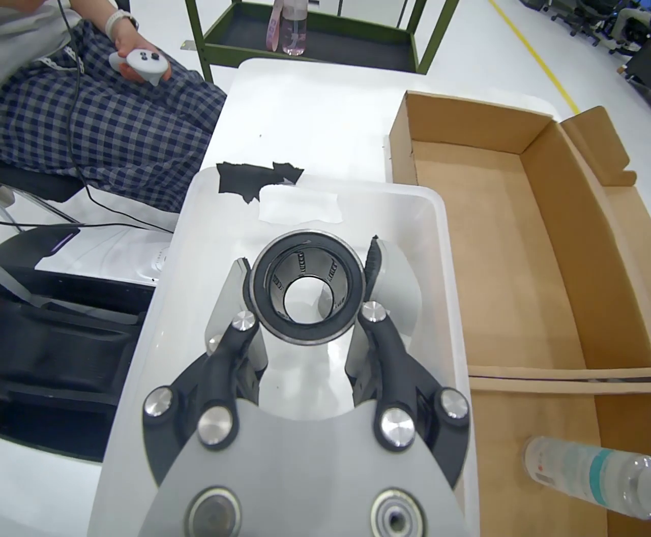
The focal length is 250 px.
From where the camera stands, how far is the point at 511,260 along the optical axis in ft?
0.902

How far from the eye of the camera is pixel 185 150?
0.480 m

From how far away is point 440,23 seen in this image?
531 mm

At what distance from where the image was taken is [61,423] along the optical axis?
1.435 feet

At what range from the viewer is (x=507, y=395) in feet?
0.707

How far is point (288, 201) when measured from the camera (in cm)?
20.7

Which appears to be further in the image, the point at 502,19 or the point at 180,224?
the point at 502,19

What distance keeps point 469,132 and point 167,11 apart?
253.6cm

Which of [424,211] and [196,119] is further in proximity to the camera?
[196,119]

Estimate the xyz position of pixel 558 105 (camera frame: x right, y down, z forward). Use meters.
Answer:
(1.764, -1.105, 1.546)

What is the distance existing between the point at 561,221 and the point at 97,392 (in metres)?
0.837

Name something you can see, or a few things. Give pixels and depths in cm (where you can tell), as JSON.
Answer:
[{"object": "clear bin", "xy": [447, 285]}, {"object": "bottle", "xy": [584, 472]}, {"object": "white sticker", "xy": [297, 204], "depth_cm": 21.0}, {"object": "black-rimmed linear bearing", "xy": [307, 265]}]

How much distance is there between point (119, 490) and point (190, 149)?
52.1 cm

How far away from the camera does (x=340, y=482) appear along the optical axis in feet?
0.159

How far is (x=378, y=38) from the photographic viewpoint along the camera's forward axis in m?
0.818

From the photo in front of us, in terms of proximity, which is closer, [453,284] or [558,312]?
[453,284]

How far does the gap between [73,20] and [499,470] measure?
95.8 cm

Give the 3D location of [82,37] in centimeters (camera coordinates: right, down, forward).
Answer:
(-46.8, -45.1, 43.7)
